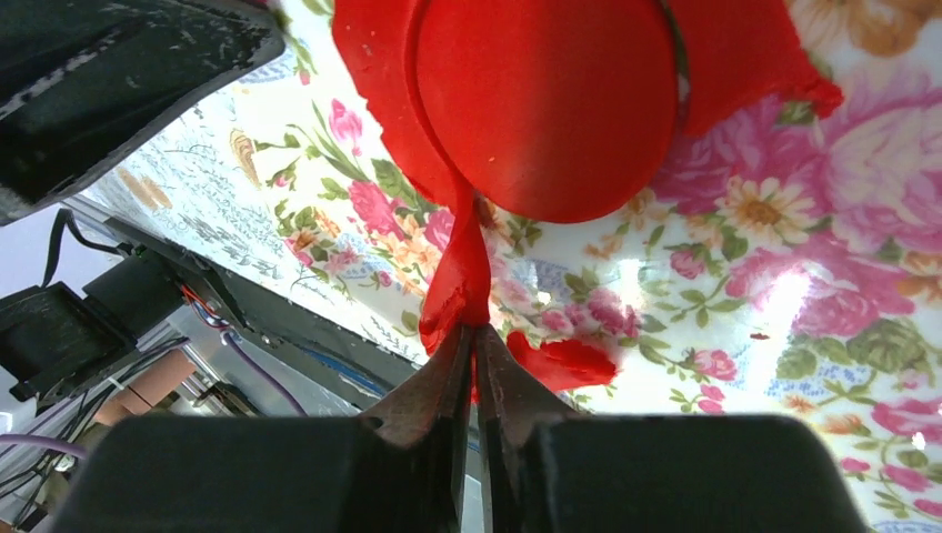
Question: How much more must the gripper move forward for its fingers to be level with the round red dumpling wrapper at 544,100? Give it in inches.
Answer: 0.4 inches

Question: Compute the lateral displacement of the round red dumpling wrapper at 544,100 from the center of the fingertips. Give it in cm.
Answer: 1.5 centimeters to the right

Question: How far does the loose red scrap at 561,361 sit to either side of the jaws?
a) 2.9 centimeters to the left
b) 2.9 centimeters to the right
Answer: b

